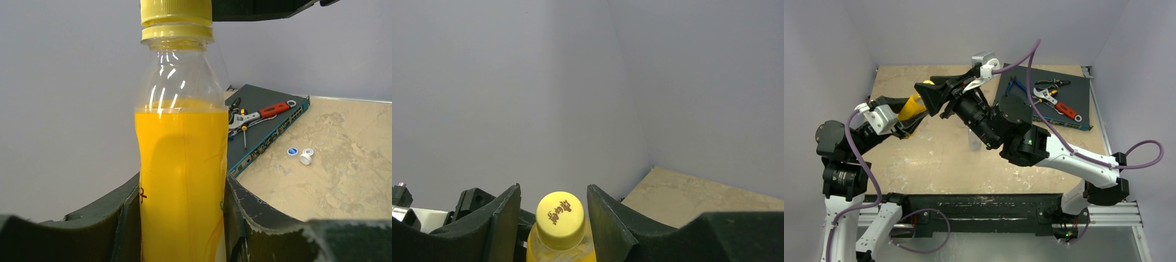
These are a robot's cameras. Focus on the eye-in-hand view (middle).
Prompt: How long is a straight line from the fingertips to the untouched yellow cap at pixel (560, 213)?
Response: 0.5in

